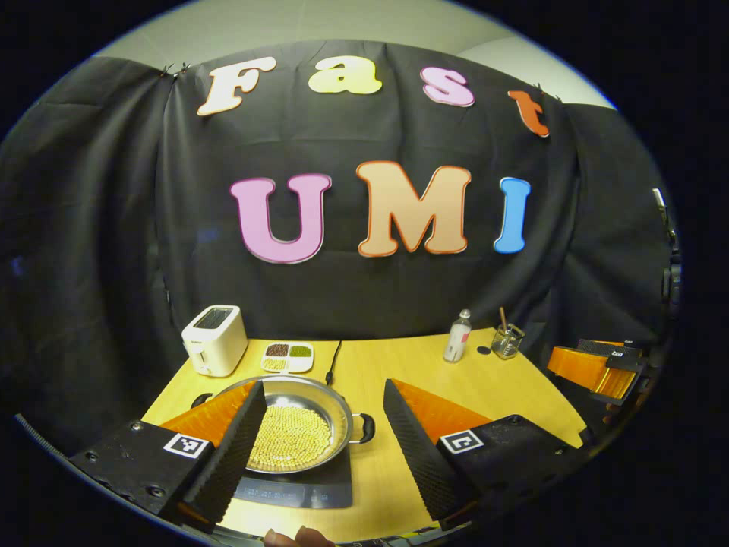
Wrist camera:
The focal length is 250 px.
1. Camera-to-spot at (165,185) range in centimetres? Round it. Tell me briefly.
53 cm, roughly.
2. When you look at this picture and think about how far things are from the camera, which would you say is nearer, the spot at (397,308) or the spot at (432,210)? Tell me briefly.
The spot at (432,210) is closer to the camera.
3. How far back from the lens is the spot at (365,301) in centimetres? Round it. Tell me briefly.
75 cm or so.
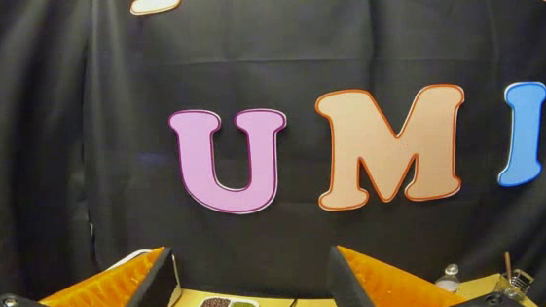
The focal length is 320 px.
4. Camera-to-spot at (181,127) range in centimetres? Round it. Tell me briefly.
73 cm, roughly.
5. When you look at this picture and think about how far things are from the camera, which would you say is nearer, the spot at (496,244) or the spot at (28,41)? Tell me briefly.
The spot at (28,41) is closer to the camera.
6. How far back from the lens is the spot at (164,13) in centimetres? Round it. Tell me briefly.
73 cm or so.
